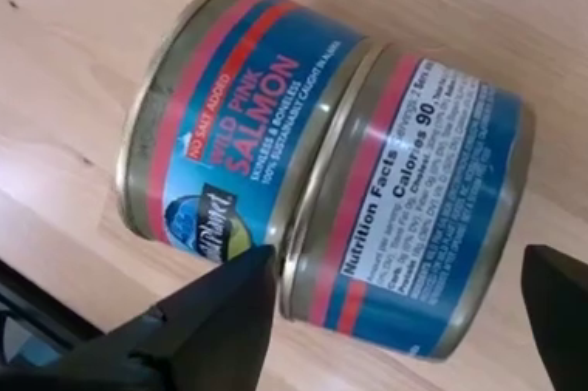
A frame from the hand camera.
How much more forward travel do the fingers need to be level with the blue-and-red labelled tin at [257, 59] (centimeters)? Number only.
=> 2.8
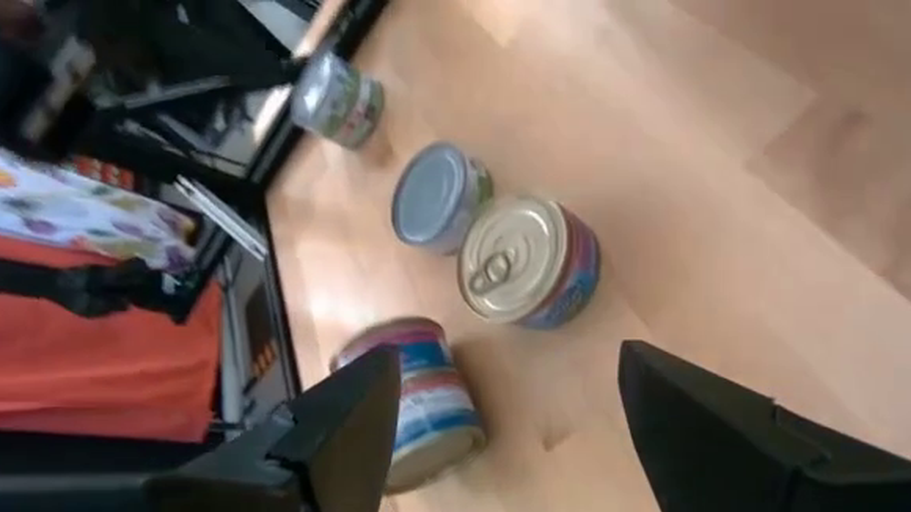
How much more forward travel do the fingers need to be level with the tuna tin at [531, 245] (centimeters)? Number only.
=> 19.3
